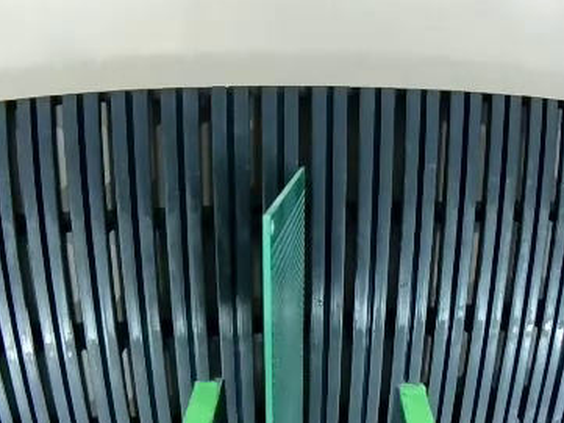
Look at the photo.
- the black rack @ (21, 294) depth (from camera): 17.9 cm.
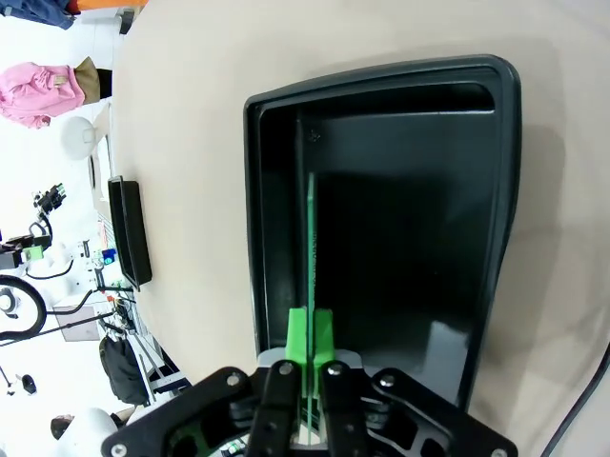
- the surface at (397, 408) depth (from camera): 9.2 cm.
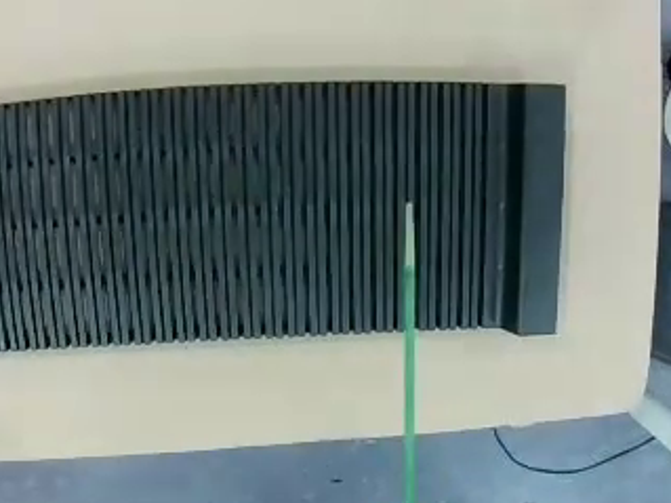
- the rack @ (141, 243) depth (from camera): 51.7 cm.
